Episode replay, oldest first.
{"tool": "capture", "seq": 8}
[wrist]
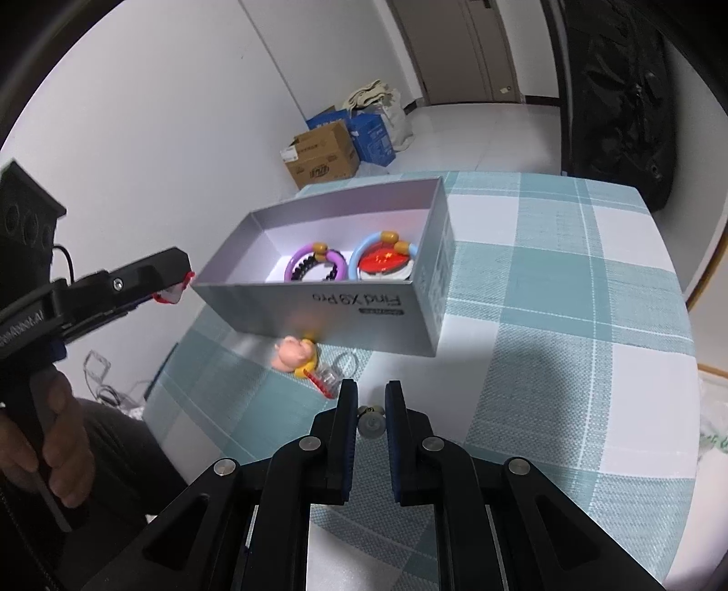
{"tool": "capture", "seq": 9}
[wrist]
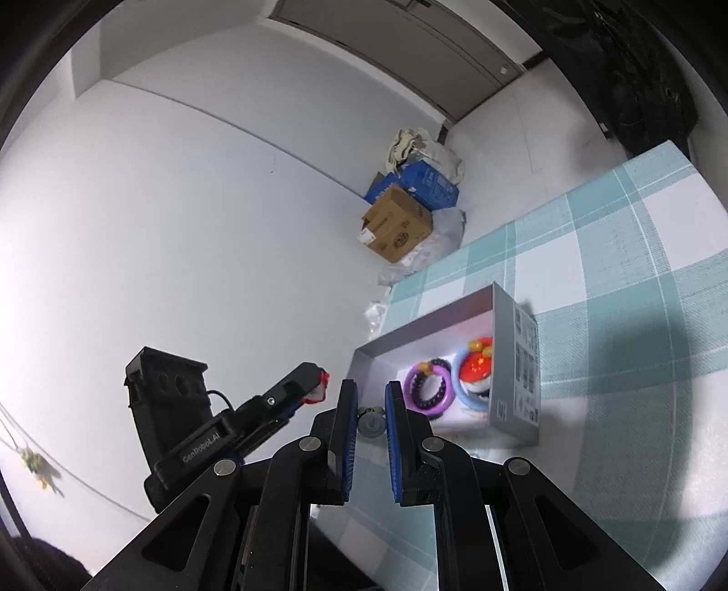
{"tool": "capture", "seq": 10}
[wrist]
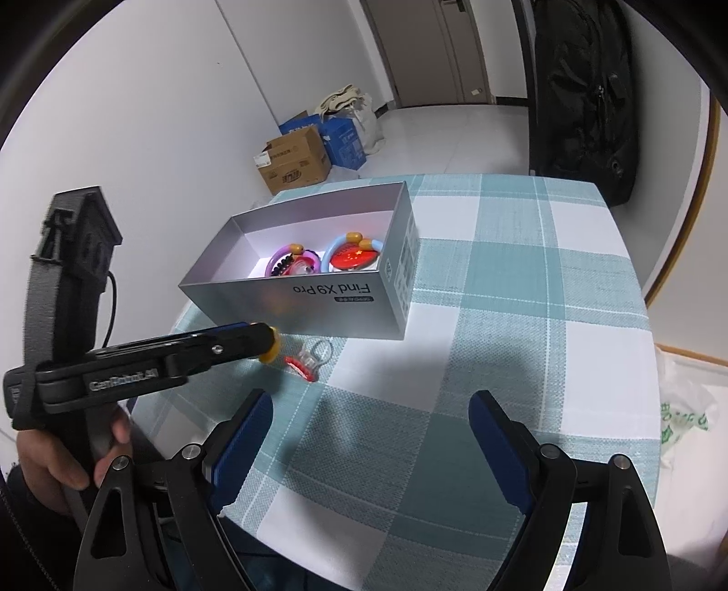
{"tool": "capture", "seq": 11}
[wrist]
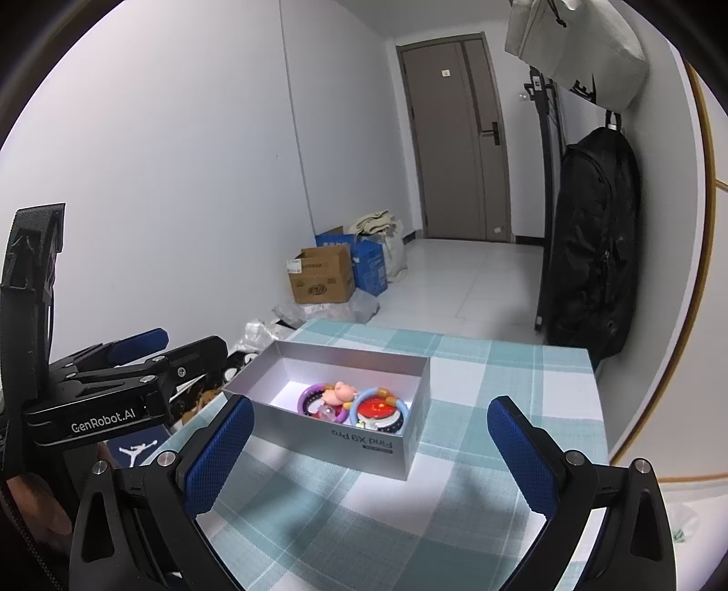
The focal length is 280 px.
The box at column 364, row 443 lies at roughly 0.192 m from the camera.
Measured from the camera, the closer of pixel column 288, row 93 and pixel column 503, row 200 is pixel column 288, row 93.
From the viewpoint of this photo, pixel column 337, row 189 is 1.555 m away.
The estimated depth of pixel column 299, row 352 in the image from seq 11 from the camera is 0.311 m.
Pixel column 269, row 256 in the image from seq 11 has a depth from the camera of 1.203 m.
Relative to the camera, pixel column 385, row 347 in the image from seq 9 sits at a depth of 0.288 m.
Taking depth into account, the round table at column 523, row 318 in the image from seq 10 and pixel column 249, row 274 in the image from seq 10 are 0.262 m apart.
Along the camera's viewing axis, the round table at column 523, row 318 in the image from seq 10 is 0.163 m out.
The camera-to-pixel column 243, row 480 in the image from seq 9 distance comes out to 0.063 m.
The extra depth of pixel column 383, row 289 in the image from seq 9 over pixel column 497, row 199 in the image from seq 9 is 0.274 m.
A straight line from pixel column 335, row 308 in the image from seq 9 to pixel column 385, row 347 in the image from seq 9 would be 0.907 m long.
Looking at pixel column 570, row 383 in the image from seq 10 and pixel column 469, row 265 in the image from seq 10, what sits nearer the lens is pixel column 570, row 383 in the image from seq 10.
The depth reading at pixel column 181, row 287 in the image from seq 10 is 0.197 m.
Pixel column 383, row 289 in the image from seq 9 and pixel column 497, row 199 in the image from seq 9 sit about 0.665 m from each other.
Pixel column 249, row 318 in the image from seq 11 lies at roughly 1.162 m from the camera.
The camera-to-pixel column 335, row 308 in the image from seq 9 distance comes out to 1.177 m.
